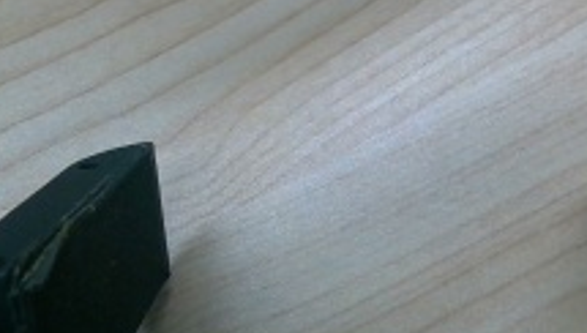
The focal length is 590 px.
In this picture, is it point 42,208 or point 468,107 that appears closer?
point 42,208

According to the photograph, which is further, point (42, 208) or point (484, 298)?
point (484, 298)

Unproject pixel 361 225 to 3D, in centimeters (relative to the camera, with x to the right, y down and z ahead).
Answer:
(1.6, 1.3, 13.4)

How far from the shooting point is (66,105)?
0.512 feet

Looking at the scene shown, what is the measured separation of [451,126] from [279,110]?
4.3 cm

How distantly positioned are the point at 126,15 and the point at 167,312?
0.085m

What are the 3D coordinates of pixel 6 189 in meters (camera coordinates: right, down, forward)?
(-0.066, 0.005, 0.146)

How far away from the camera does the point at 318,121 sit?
148 millimetres

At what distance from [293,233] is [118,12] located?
0.083m

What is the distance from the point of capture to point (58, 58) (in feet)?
0.536

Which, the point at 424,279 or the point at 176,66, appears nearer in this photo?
the point at 424,279

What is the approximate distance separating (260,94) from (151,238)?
0.205ft

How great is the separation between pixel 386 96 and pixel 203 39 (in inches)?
2.04

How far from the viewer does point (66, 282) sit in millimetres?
76

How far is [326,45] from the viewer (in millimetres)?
159

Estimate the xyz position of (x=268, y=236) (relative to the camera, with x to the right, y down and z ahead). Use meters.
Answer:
(-0.005, 0.016, 0.135)

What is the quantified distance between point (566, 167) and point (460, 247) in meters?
0.034

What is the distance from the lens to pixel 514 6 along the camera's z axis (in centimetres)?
16.0

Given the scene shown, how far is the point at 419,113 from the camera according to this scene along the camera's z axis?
14.7 cm

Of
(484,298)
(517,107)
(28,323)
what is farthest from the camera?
(517,107)

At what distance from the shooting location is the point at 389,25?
0.160m

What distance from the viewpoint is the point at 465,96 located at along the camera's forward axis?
0.148 m

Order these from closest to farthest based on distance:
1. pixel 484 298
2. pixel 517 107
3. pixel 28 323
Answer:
pixel 28 323
pixel 484 298
pixel 517 107
